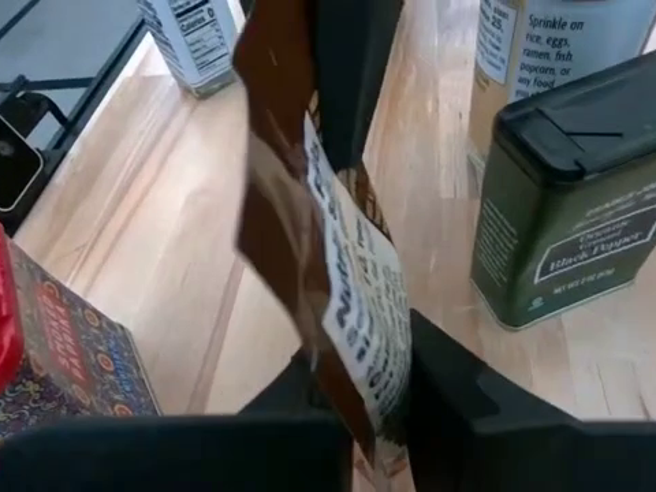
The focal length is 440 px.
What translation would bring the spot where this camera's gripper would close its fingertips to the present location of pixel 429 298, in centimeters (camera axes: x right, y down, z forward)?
(2.9, 0.2, 6.9)

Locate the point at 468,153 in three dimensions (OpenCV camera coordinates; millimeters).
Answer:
(70, -46, 219)

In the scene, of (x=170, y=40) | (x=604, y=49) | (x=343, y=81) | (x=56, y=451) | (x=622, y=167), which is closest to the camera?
(x=56, y=451)

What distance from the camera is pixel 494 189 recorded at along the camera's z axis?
0.129 metres

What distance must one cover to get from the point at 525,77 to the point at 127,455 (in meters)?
0.165

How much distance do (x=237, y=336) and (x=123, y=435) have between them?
5.96 inches

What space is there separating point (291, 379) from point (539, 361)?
0.121 meters

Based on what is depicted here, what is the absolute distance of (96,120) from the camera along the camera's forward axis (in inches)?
11.63

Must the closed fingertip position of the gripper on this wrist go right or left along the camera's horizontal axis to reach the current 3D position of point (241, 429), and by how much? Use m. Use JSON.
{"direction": "left", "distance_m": 0.019}

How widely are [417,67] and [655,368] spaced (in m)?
0.202

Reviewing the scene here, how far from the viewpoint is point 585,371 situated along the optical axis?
0.151 metres

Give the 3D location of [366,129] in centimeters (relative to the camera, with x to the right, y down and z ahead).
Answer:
(0.7, -2.2, 8.3)

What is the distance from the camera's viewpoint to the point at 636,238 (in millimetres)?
140

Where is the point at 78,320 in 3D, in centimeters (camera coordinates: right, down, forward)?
(-9.1, 2.7, 16.1)

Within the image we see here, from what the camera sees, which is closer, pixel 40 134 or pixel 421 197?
pixel 421 197

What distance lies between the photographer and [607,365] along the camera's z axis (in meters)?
0.151

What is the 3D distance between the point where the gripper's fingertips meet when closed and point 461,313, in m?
0.075

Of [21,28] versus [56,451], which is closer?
[56,451]

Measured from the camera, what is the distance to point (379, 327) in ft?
0.234

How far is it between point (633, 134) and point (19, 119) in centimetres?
29.3

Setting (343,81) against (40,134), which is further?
(40,134)

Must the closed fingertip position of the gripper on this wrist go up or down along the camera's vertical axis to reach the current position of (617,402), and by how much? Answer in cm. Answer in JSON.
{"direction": "down", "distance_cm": 3.2}

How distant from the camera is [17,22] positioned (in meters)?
2.278

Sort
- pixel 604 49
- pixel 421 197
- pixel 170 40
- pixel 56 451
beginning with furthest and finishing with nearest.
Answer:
pixel 170 40 > pixel 421 197 > pixel 604 49 > pixel 56 451

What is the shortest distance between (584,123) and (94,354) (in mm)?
169

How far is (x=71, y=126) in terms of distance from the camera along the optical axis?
0.970 feet

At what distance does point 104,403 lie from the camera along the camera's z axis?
141 mm
